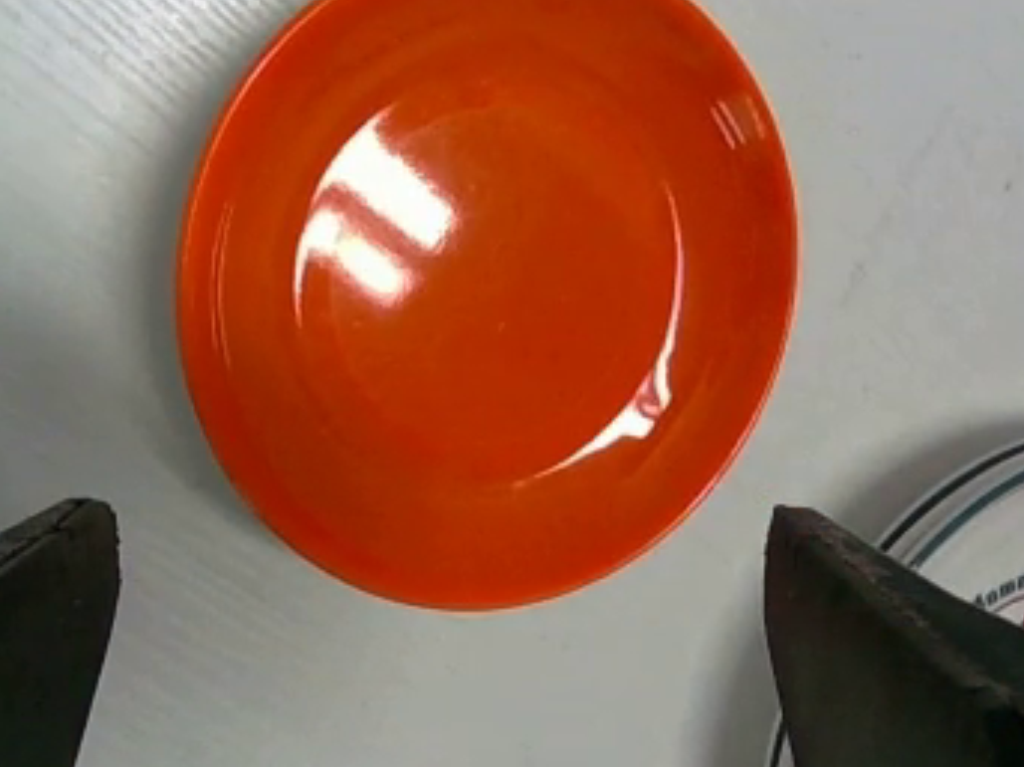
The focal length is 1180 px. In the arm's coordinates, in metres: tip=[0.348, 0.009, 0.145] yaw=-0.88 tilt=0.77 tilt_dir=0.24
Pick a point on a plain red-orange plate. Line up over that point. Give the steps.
Plain red-orange plate: at (485, 270)
Where the gripper would land: (254, 381)
Gap right in the picture: about 0.058 m
Gap up in the picture: about 0.020 m
Picture right, in the arm's axes = (cos(yaw), sin(yaw)) = (cos(-0.88), sin(-0.88)) = (0.637, -0.771)
Picture up, in the arm's axes = (-sin(yaw), cos(yaw)) = (0.771, 0.637)
Move = gap right * picture right + gap up * picture up = 0.058 * (0.637, -0.771) + 0.020 * (0.771, 0.637) = (0.052, -0.032) m
Goal = tip + move = (0.348, 0.009) + (0.052, -0.032) = (0.400, -0.023) m
Distance to move = sqrt(0.052^2 + (-0.032)^2) = 0.061 m
Lined up to begin with (within 0.02 m)? 0.061 >= 0.02, so no
